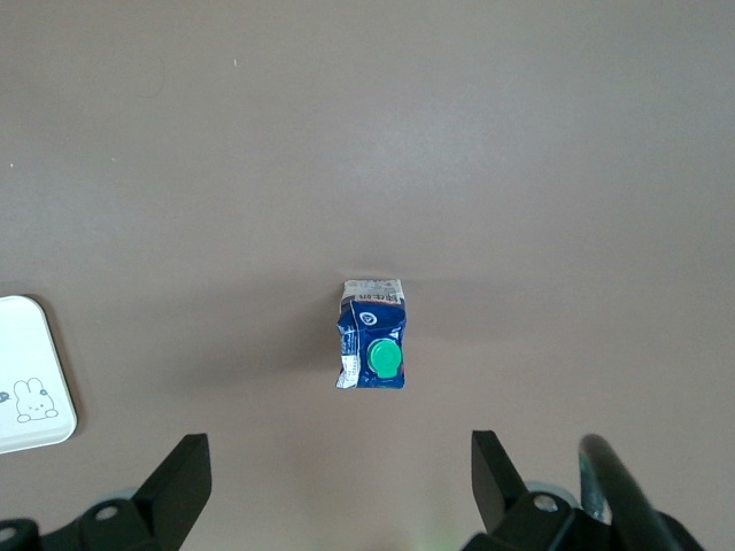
### What's the 3D distance pixel x=263, y=464 to the milk at x=373, y=348? Tell me briefly.
Straight-line distance, pixel x=263, y=464 to the milk at x=373, y=348: 14.0 inches.

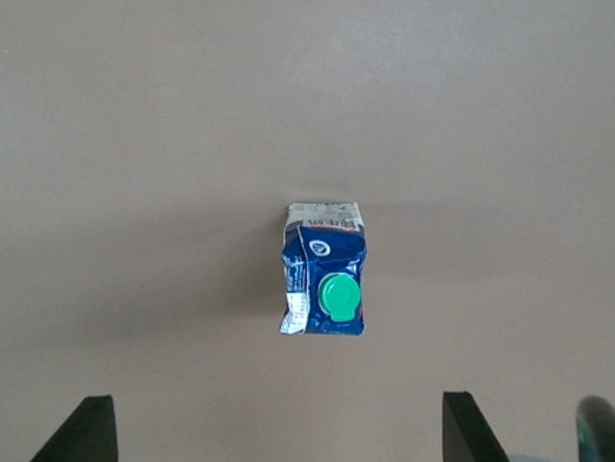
### What's the 3D distance pixel x=459, y=455 to the milk at x=323, y=287? Tell me briefly.
Straight-line distance, pixel x=459, y=455 to the milk at x=323, y=287: 11.0 inches.

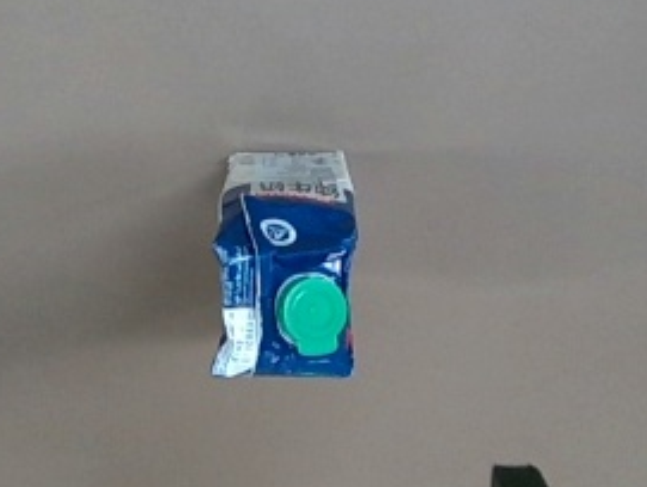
### What's the 3D distance the milk at x=287, y=299 to pixel x=633, y=335? Tell me briefly.
Straight-line distance, the milk at x=287, y=299 to pixel x=633, y=335: 12.8 inches.

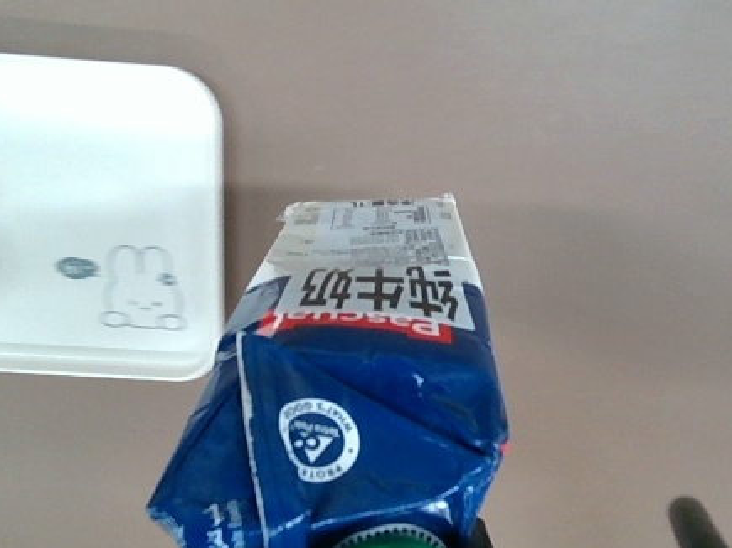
### What's the 3D distance pixel x=391, y=533 to pixel x=404, y=32? Tell me briefly.
Straight-line distance, pixel x=391, y=533 to pixel x=404, y=32: 14.3 inches.

